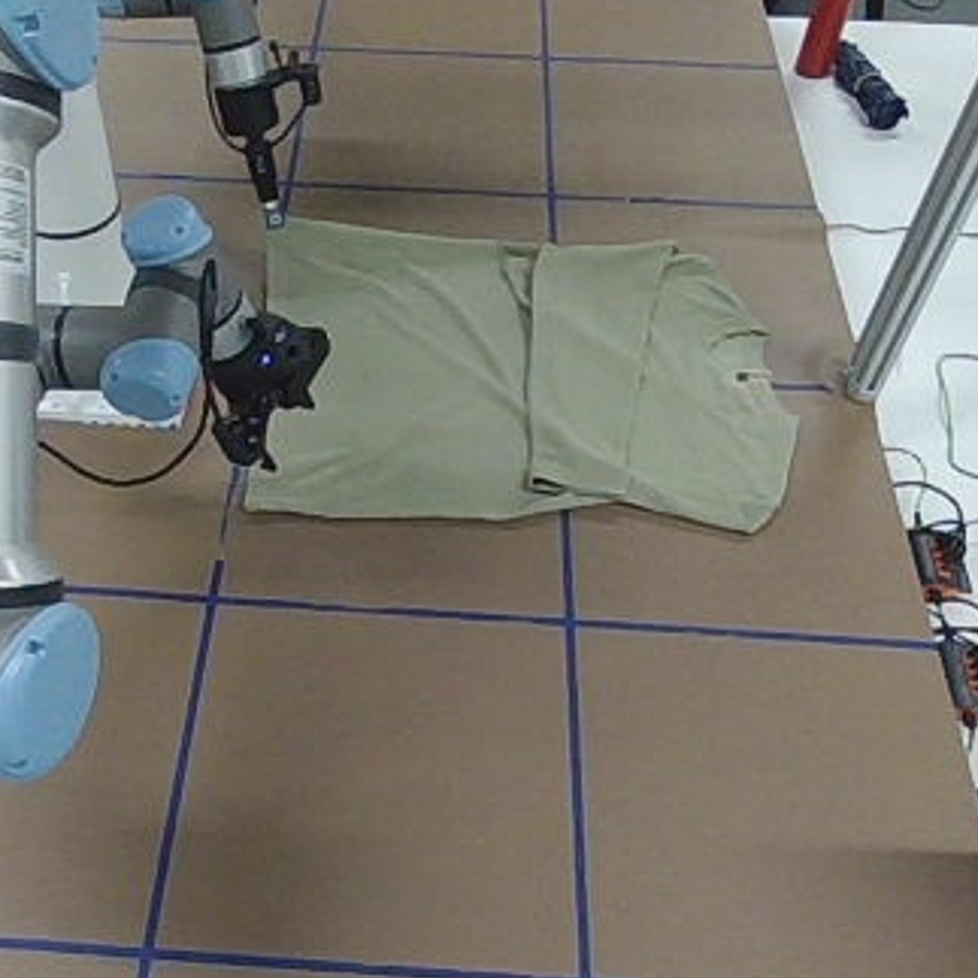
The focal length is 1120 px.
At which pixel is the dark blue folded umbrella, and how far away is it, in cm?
(858, 80), 201.8 cm
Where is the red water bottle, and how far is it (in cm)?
(831, 13), 198.9 cm
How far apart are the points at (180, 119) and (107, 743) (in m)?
1.15
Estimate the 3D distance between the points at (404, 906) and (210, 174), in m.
1.21
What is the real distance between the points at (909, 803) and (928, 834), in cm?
3.5
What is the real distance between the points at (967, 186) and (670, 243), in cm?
47.4
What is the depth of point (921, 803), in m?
1.11
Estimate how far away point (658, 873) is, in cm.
106.3
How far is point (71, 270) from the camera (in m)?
1.31
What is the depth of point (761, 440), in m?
1.39
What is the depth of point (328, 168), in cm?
172.9
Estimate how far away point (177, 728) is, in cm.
115.6
